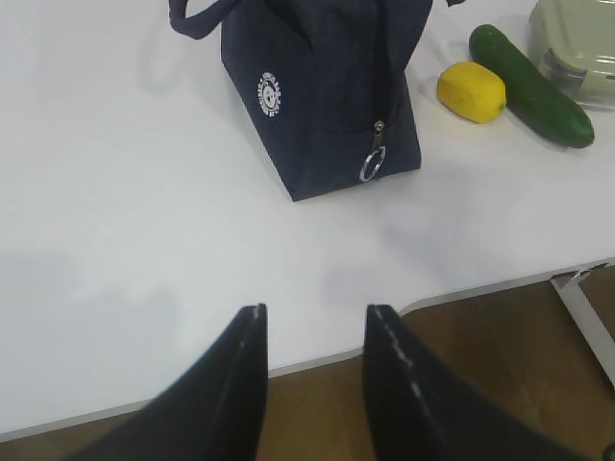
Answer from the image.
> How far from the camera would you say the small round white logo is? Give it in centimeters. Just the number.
36.4
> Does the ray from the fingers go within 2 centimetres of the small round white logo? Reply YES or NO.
NO
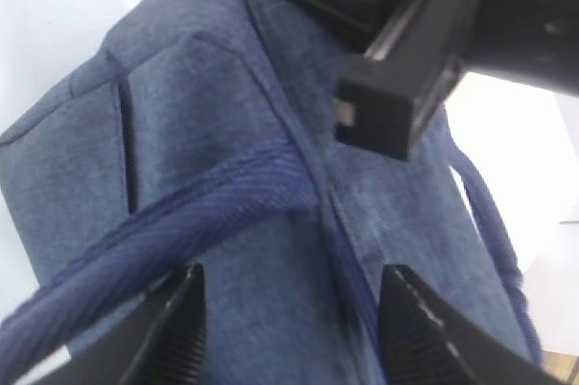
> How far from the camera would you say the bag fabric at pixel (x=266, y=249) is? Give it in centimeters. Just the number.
12.8
